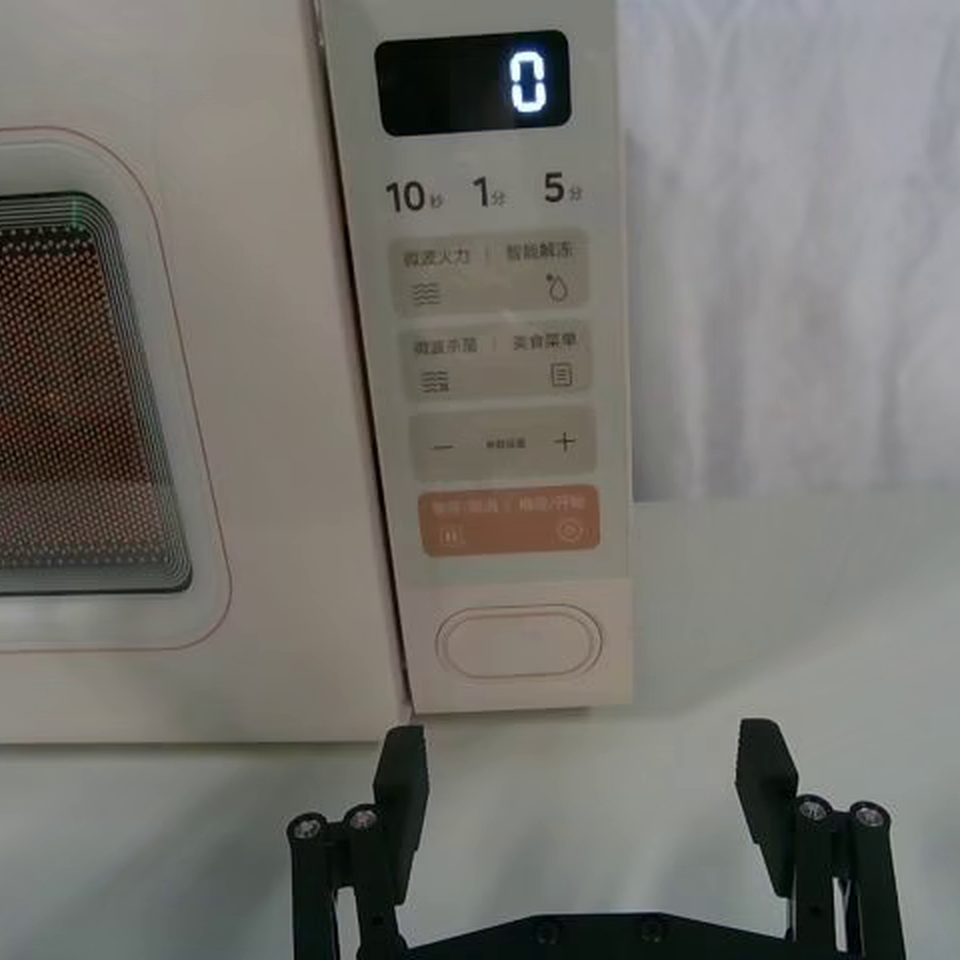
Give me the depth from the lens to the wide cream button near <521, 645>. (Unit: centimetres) ~27.3 centimetres.
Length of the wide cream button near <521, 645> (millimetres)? ~55 millimetres.
